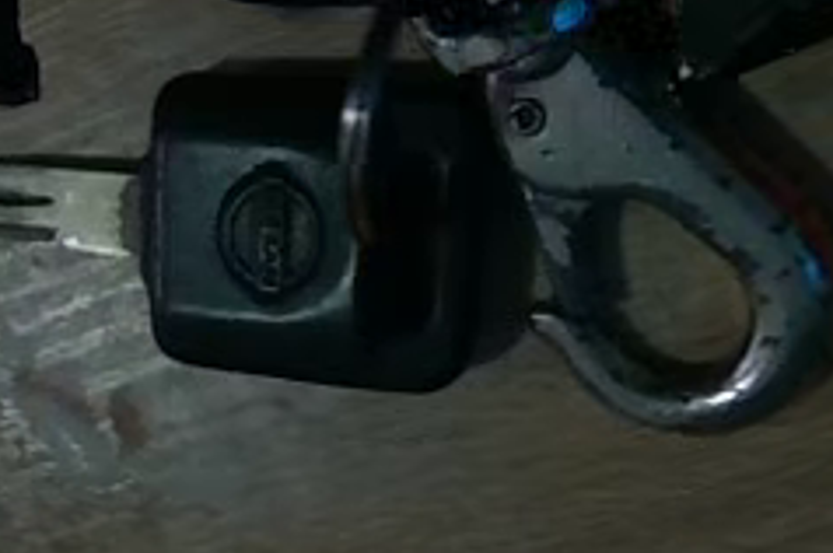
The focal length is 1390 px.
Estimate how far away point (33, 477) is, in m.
0.158
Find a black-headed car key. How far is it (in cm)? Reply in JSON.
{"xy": [239, 229], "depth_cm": 12.3}
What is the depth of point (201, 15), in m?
0.139
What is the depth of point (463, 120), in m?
0.117
